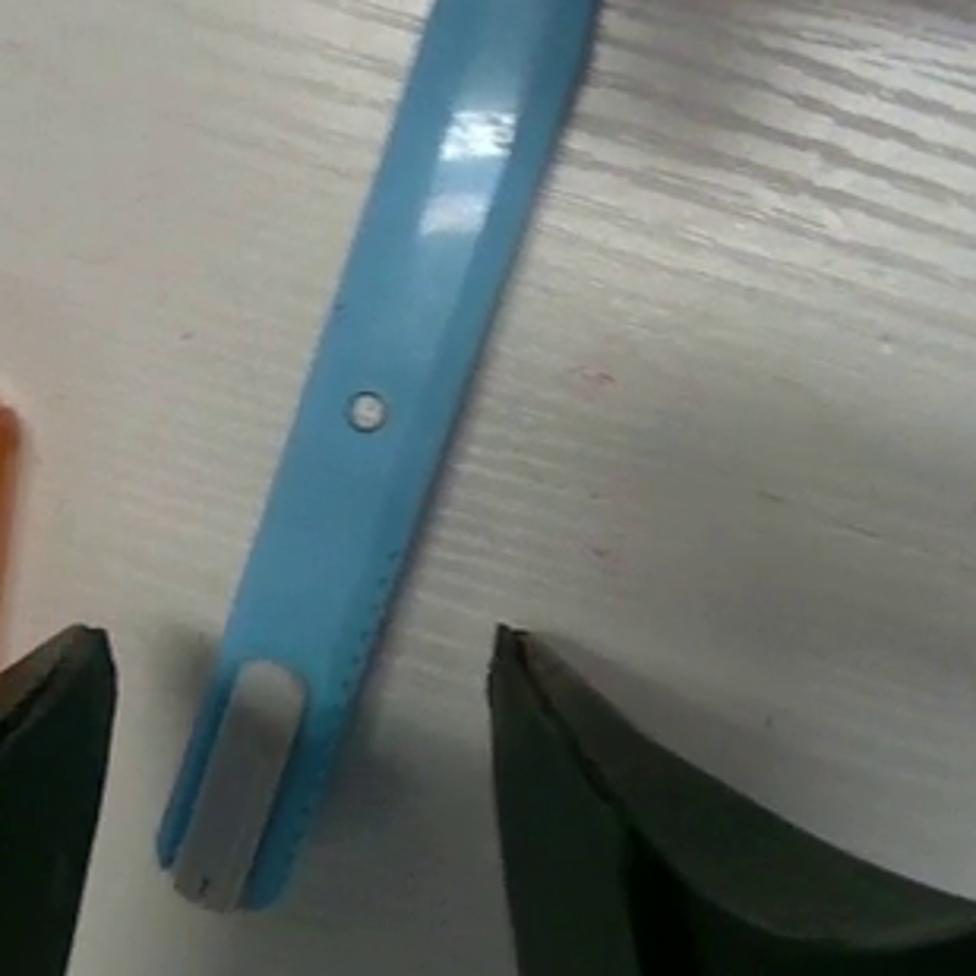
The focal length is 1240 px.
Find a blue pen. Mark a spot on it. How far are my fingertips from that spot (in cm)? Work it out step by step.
Where the fingertips would meet: at (299, 662), depth ≈ 14.9 cm
Blue pen: at (500, 61), depth ≈ 13.9 cm
Forward = object depth − fingertip depth = 13.9 − 14.9 = -1.0 cm
Right of the fingertips ≈ 2.3 cm
Down from the fingertips ≈ -6.9 cm
Distance = √(forward² + right² + down²) = √((-1.0)² + 2.3² + (-6.9)²) = 7.3 cm
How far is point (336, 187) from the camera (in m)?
0.15
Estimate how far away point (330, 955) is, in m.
0.17
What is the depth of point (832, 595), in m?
0.14
